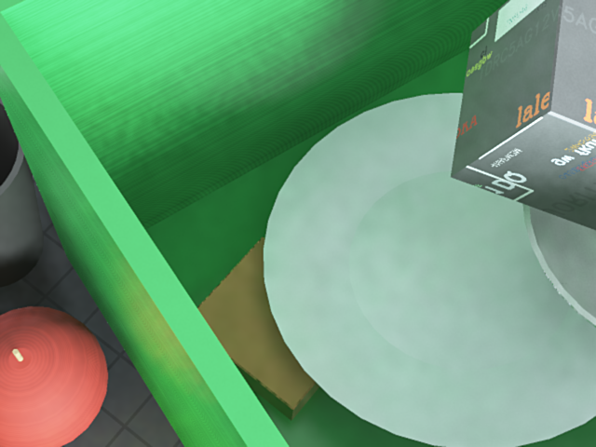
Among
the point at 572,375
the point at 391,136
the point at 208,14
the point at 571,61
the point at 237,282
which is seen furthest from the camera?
the point at 391,136

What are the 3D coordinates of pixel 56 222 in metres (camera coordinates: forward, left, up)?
(0.473, 0.118, 0.001)

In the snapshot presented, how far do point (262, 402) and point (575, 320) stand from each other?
0.541ft

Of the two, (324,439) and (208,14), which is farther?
(324,439)

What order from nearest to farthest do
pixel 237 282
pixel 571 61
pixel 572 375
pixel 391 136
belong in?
pixel 571 61
pixel 572 375
pixel 237 282
pixel 391 136

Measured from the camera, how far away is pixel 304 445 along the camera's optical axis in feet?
1.625

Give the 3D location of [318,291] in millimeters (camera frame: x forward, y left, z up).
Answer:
(499, -11, -35)

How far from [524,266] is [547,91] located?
0.589ft

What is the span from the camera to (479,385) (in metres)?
0.473

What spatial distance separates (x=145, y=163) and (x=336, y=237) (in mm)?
109

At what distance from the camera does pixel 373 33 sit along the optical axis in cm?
51.6

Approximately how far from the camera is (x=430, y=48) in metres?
0.574

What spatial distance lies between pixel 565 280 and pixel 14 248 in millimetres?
273

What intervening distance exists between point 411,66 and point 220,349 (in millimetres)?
330

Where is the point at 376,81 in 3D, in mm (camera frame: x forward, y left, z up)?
(566, -46, 83)

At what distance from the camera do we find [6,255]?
0.491 metres

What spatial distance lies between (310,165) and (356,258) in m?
0.058

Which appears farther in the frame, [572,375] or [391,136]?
[391,136]

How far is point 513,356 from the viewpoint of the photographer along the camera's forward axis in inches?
19.03

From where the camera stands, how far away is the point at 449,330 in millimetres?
492

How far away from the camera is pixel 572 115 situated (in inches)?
13.50

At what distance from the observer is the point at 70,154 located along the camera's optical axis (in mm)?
315

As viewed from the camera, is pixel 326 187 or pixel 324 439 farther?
pixel 326 187
